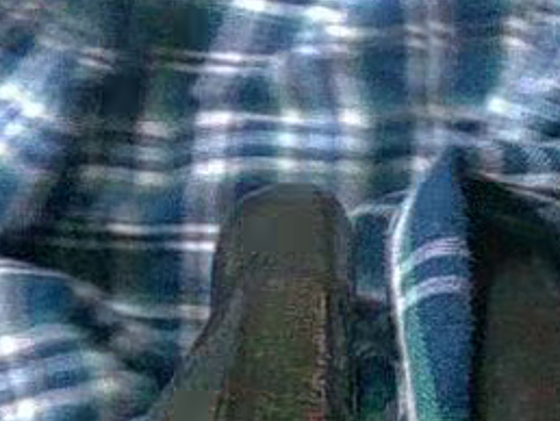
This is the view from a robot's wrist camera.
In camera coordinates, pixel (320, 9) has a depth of 0.180 meters.
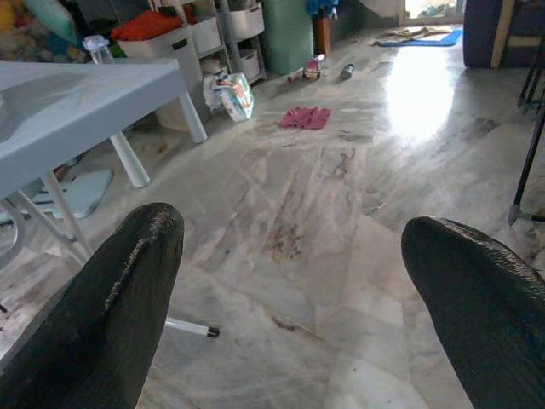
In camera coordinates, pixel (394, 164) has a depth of 1.425 meters.
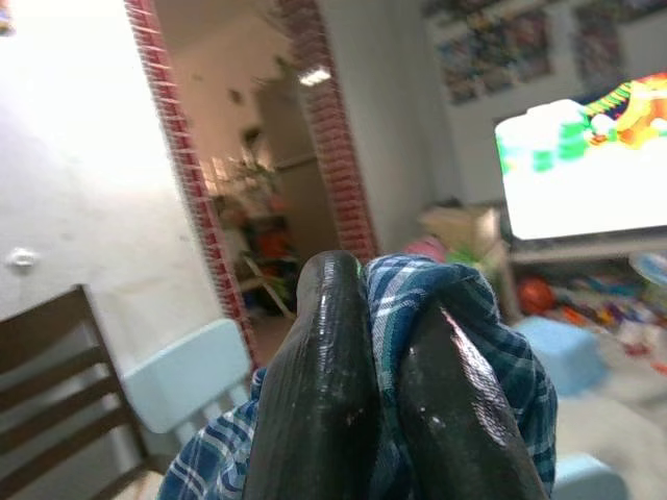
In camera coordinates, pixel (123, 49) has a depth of 1.132 meters.
